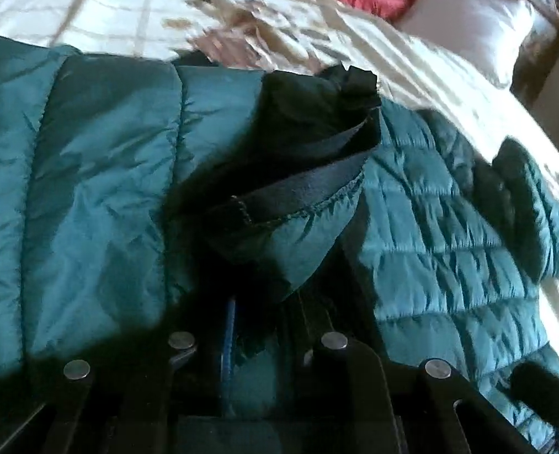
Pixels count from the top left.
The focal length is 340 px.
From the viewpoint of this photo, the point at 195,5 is 0.41 meters away.
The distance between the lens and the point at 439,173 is 0.28 meters.
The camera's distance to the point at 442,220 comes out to 0.25 meters.
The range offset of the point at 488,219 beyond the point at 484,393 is 0.10 meters.
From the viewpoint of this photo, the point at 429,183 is 0.27 meters away.
